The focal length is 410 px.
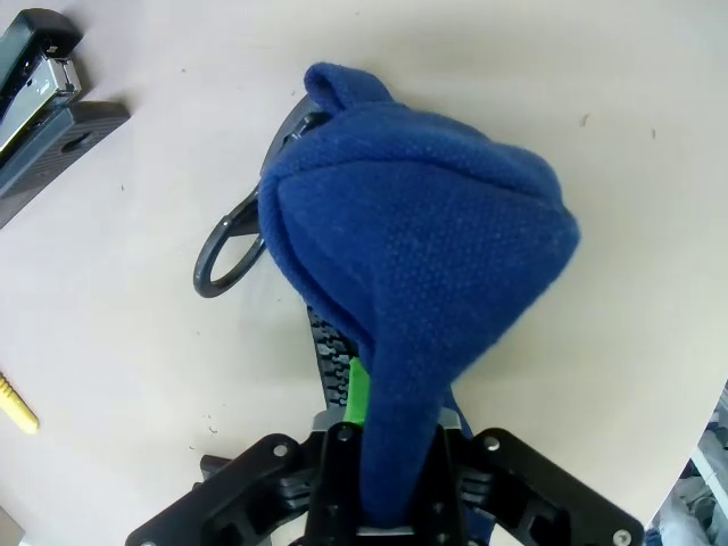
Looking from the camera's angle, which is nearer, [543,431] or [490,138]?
[490,138]

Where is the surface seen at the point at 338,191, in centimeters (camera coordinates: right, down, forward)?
(-0.5, -1.7, 7.8)

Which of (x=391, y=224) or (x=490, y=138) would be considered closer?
(x=391, y=224)

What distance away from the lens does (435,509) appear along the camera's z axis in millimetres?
77

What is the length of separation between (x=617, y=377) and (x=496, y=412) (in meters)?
0.06

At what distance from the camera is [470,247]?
7.3cm

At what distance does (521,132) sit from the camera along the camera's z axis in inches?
5.04

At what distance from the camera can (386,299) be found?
0.250 ft

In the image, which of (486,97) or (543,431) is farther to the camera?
(543,431)

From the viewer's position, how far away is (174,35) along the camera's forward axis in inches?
4.56

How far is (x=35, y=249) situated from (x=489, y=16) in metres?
0.22

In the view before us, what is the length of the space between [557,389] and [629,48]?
0.15m

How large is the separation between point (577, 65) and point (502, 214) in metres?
0.09

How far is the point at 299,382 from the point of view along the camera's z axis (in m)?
0.17

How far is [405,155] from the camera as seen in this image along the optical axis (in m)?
0.08

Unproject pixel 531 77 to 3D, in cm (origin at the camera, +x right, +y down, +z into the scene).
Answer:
(5.7, -6.9, 12.0)

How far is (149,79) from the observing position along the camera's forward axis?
12.2 centimetres

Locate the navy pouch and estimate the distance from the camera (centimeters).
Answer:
[421, 228], 7.4 centimeters
